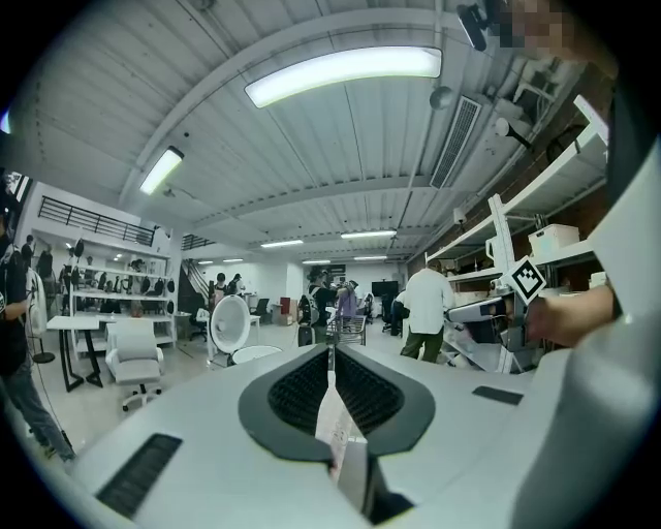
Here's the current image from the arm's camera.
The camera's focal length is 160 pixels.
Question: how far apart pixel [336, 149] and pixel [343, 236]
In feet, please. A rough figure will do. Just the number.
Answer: 7

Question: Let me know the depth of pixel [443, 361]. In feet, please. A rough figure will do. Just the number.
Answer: 5

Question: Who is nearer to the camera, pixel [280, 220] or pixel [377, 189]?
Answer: pixel [377, 189]

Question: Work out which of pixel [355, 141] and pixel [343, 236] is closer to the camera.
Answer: pixel [355, 141]

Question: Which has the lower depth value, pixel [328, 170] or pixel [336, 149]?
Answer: pixel [336, 149]

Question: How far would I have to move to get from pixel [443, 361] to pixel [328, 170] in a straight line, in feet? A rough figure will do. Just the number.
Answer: 10

